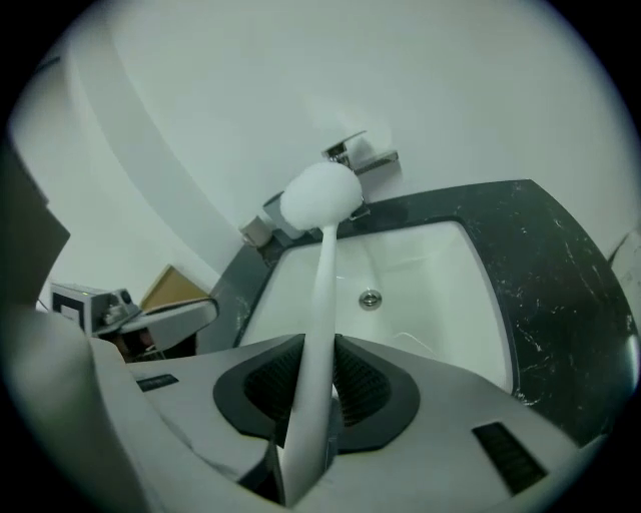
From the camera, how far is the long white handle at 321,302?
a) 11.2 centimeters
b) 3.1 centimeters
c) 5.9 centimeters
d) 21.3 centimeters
a)
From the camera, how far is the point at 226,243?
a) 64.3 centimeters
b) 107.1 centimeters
a)
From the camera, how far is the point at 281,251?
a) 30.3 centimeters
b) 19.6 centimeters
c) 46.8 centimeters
c)
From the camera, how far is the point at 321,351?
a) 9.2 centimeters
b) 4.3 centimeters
a)
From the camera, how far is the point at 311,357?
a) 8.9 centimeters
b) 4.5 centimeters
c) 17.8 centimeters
a)
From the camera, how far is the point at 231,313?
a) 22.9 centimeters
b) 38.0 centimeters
b)
